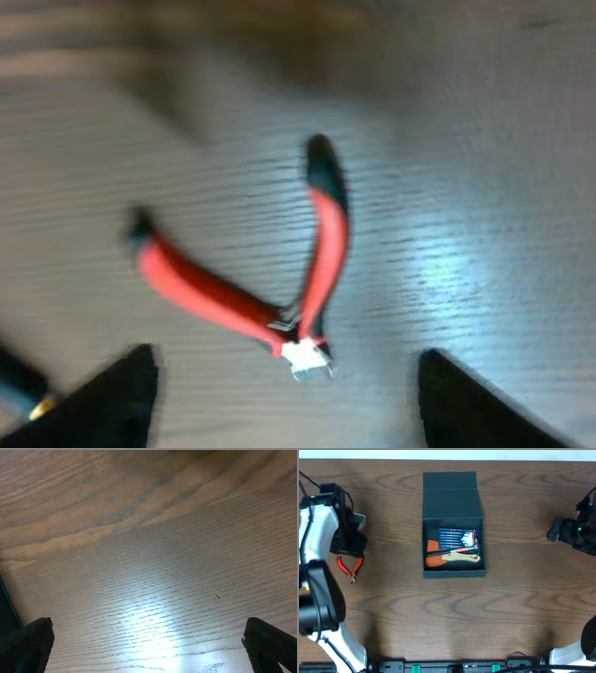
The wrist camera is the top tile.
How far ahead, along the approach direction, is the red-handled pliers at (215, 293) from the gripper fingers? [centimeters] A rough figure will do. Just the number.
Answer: 6
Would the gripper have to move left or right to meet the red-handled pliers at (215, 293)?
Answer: left
